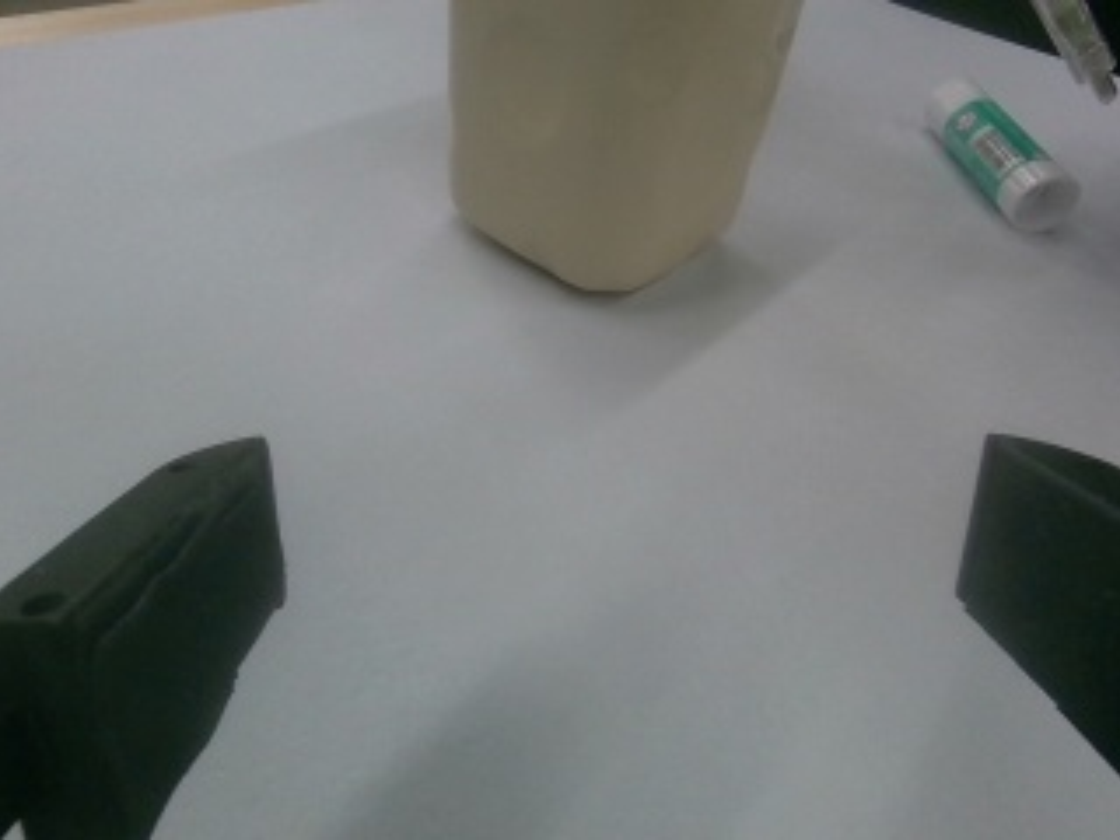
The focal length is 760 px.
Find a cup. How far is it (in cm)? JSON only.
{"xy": [610, 134], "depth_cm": 19.7}
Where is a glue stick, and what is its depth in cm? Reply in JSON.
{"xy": [1002, 155], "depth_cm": 31.6}
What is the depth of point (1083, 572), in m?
0.07
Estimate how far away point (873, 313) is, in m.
0.26
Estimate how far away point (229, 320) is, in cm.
21.7
